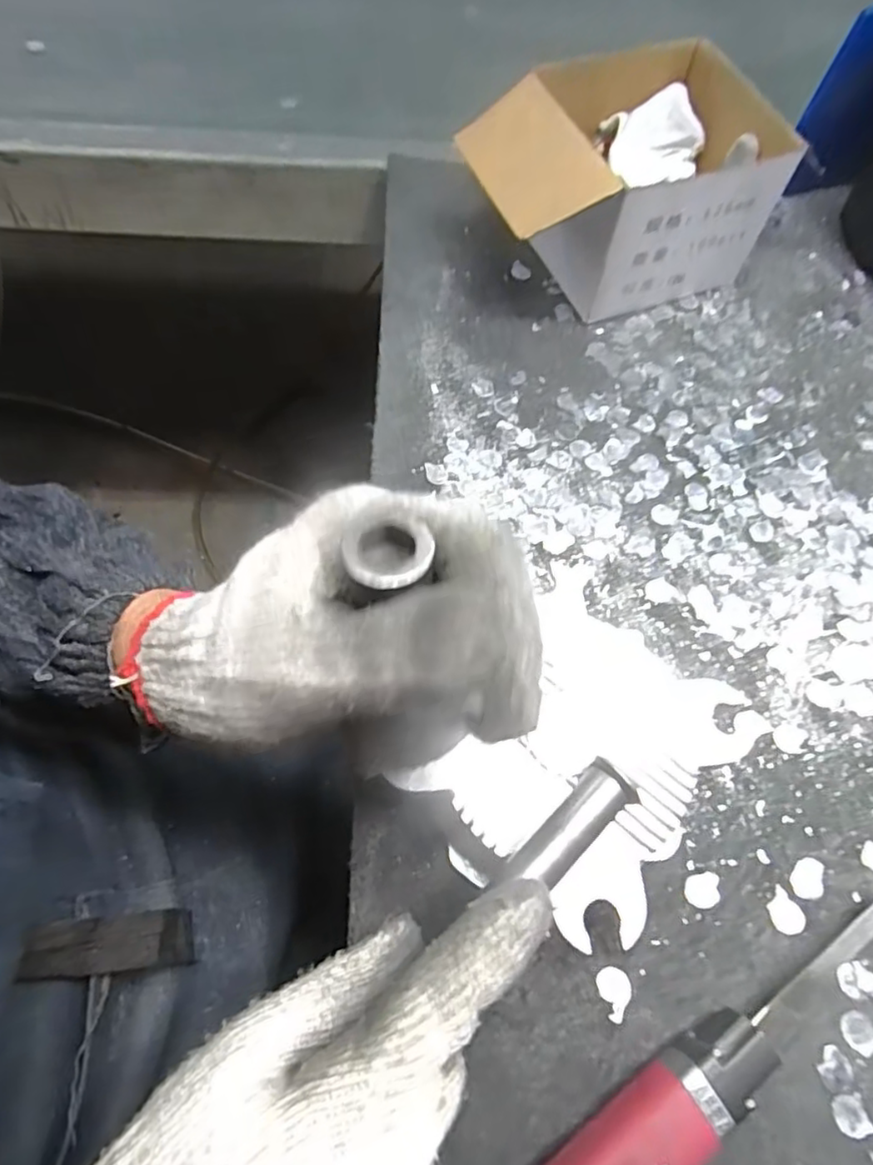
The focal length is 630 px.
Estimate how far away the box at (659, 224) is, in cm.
45.1
